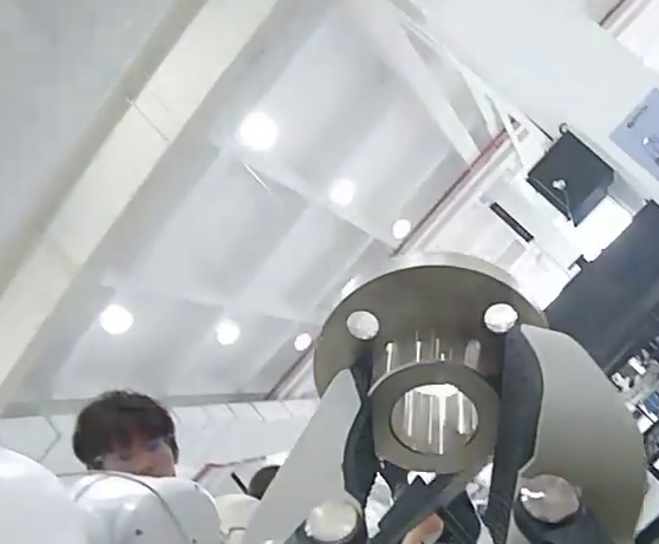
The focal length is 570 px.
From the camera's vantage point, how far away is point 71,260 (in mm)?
4075

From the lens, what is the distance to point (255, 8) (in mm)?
3652

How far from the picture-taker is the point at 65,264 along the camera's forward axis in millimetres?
4089

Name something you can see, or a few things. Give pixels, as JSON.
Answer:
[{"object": "flanged metal bushing", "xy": [428, 289]}]

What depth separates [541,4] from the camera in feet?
11.661

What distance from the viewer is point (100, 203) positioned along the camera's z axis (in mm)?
4019

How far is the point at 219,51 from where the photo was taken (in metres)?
3.742

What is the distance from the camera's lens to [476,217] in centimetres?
533.0

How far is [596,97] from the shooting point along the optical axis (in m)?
3.326
